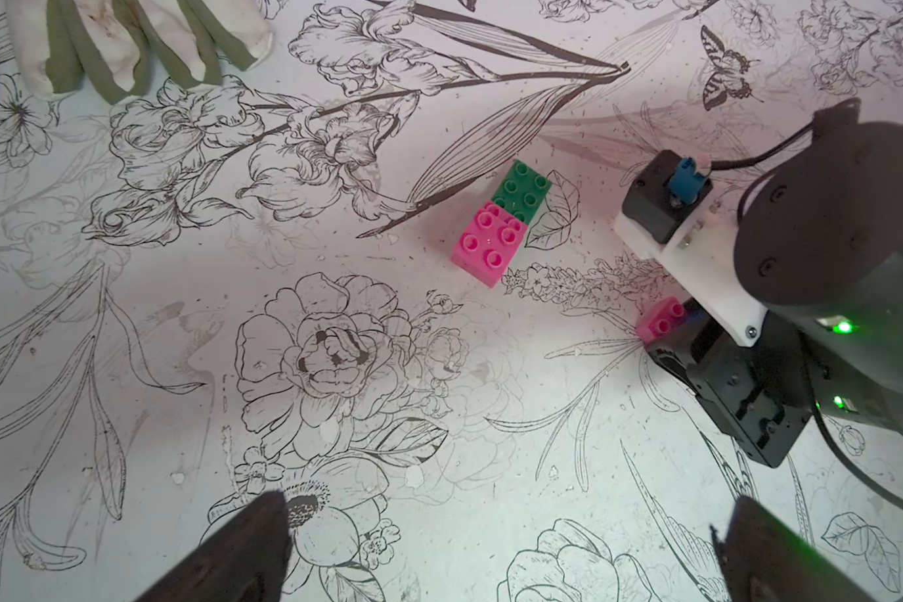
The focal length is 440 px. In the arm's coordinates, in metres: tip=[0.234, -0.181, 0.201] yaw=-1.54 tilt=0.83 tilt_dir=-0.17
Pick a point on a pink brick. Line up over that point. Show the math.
Pink brick: at (492, 237)
Going straight down, the gripper lands at: (440, 466)
Offset right in the image ≈ 0.019 m
Offset up in the image ≈ 0.117 m
Image right, in the arm's axes = (cos(yaw), sin(yaw)) = (cos(-1.54), sin(-1.54)) = (0.031, -1.000)
Image up, in the arm's axes = (-sin(yaw), cos(yaw)) = (1.000, 0.031)
Move = offset right × image right + offset up × image up = 0.019 × (0.031, -1.000) + 0.117 × (1.000, 0.031) = (0.118, -0.015) m
Target = tip + move = (0.234, -0.181) + (0.118, -0.015) = (0.352, -0.196) m
Distance to move = √(0.118² + (-0.015)²) = 0.119 m
Lined up to begin with (within 0.02 m)? 0.119 ≥ 0.02, so no
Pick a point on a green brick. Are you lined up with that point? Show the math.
Green brick: at (523, 188)
Going straight down, the gripper lands at: (440, 466)
Offset right in the image ≈ 0.047 m
Offset up in the image ≈ 0.171 m
Image right, in the arm's axes = (cos(yaw), sin(yaw)) = (cos(-1.54), sin(-1.54)) = (0.031, -1.000)
Image up, in the arm's axes = (-sin(yaw), cos(yaw)) = (1.000, 0.031)
Move = offset right × image right + offset up × image up = 0.047 × (0.031, -1.000) + 0.171 × (1.000, 0.031) = (0.172, -0.042) m
Target = tip + move = (0.234, -0.181) + (0.172, -0.042) = (0.406, -0.223) m
Distance to move = √(0.172² + (-0.042)²) = 0.177 m
Lined up (within 0.02 m)? 0.177 ≥ 0.02, so no
